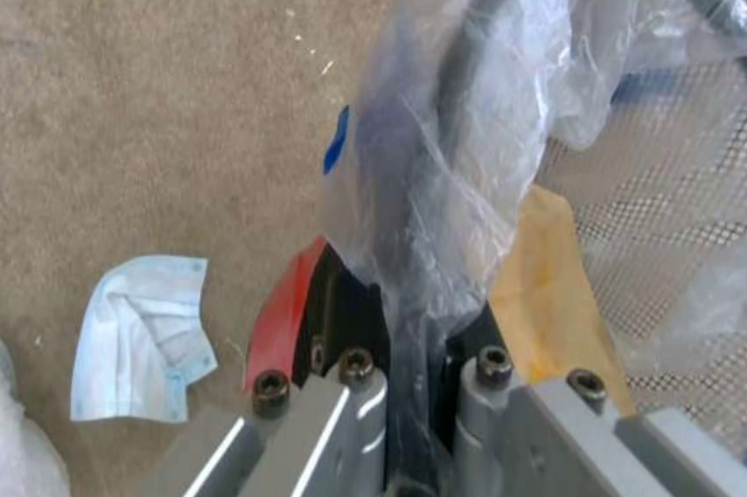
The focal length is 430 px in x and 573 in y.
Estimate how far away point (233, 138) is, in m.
0.436
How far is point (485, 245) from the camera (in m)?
0.099
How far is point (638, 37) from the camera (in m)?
0.144
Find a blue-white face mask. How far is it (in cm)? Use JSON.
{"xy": [143, 346], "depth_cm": 36.5}
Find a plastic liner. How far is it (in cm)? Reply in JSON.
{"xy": [505, 51], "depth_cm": 9.6}
